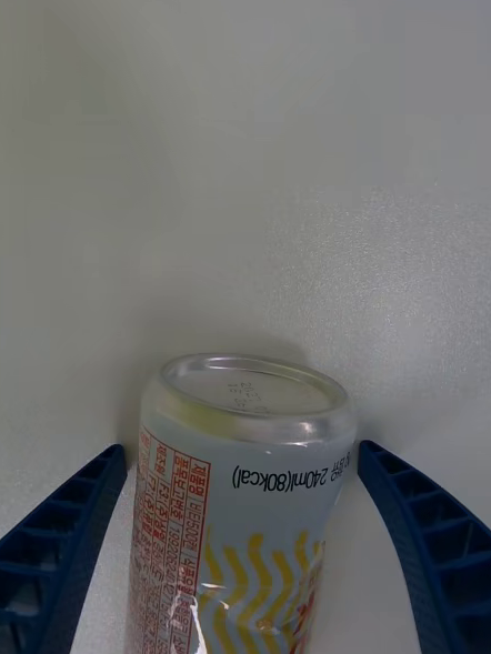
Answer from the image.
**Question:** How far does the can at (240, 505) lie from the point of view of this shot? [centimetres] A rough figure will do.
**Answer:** The camera is 9 cm from the can at (240, 505).

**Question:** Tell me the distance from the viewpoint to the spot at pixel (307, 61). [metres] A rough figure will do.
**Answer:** Depth: 0.12 m.

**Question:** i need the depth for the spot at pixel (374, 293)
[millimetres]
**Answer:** I'd say 127 mm.

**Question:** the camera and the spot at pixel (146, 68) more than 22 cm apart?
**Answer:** No.

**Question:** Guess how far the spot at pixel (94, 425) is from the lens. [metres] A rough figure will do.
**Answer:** Looks like 0.14 m.

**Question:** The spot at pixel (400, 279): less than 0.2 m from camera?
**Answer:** Yes.

